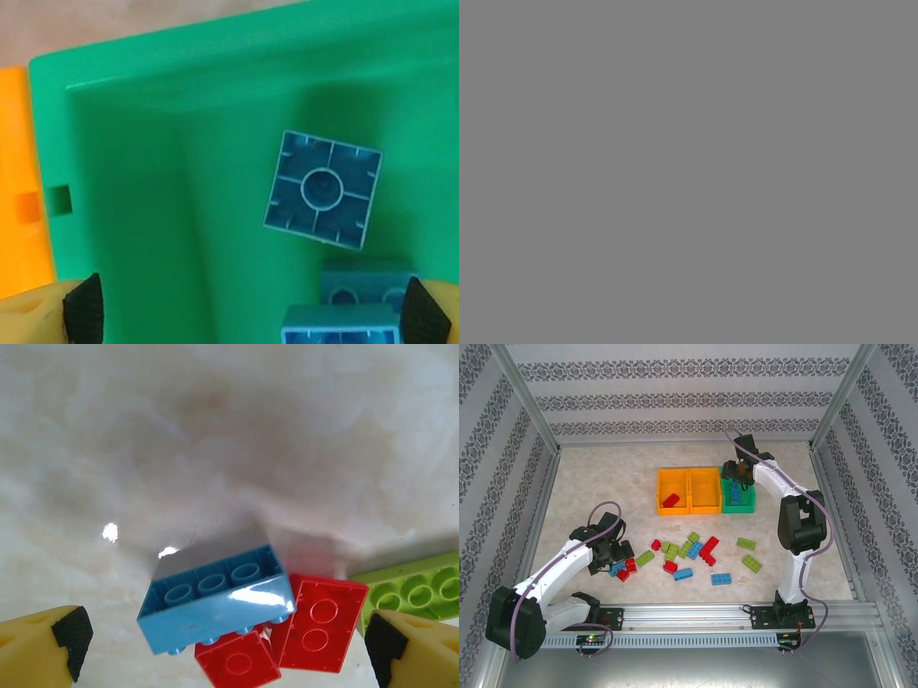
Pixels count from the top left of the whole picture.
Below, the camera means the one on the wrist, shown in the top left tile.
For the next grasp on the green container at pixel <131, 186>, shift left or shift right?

Left.

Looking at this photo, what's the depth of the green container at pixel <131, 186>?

Approx. 142mm.

